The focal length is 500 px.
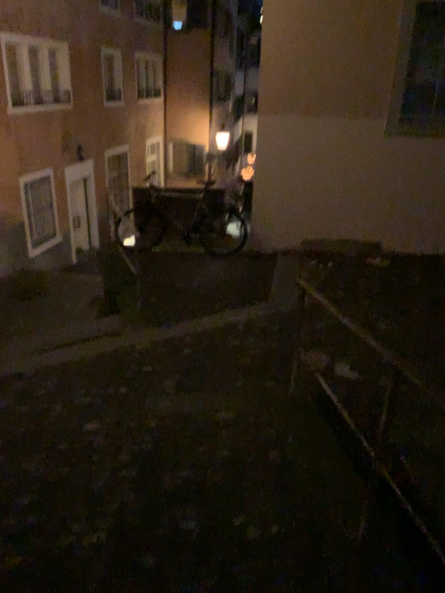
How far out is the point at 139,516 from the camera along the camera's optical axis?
200cm

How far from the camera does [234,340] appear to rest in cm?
430

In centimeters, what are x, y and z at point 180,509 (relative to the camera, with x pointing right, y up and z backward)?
(-17, -91, -205)

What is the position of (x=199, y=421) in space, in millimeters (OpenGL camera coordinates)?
(-129, -765, -2883)

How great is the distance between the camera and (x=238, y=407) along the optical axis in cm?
307

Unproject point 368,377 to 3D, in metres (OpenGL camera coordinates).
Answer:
(1.11, -0.66, -3.75)

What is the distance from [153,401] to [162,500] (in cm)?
113

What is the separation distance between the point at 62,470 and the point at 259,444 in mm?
984

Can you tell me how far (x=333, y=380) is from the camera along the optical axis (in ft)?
12.4

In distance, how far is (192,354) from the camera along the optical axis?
4.04m

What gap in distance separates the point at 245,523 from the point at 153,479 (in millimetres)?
542

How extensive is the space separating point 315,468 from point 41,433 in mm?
1526

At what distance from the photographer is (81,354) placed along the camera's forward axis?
4109mm

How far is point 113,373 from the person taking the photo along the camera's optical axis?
12.2 ft

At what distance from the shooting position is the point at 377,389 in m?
3.62

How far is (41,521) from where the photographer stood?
2.01 metres
